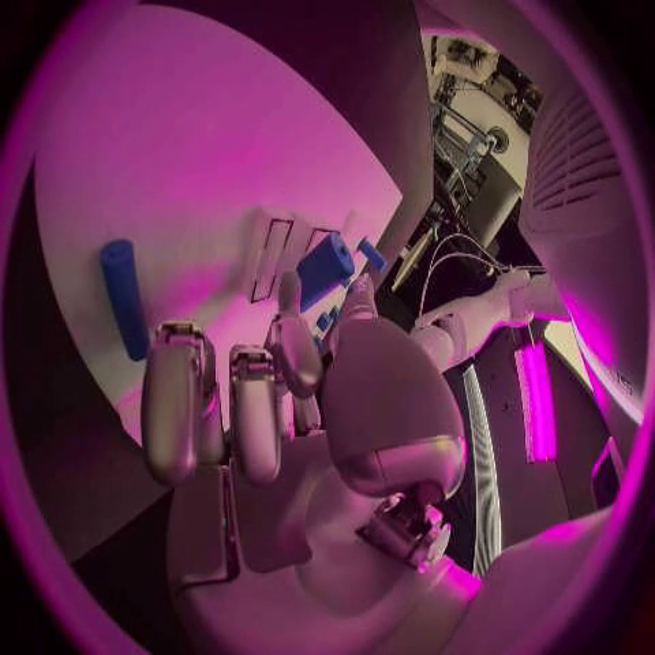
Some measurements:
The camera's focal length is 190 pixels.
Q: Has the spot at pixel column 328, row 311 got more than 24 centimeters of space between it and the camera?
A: Yes.
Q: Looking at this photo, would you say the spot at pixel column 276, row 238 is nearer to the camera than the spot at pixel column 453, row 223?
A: Yes.
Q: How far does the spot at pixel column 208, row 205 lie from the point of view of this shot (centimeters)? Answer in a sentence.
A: It's roughly 7.3 centimeters from the lens.
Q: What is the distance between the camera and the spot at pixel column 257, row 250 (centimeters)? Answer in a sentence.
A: That's 11.0 centimeters.
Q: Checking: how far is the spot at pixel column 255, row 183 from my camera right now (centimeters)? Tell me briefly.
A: Approximately 8.6 centimeters.
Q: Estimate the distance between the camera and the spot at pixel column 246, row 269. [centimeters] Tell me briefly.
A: 12.2 centimeters from the camera.
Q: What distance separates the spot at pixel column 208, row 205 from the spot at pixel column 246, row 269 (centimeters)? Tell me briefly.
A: Just about 5.1 centimeters.
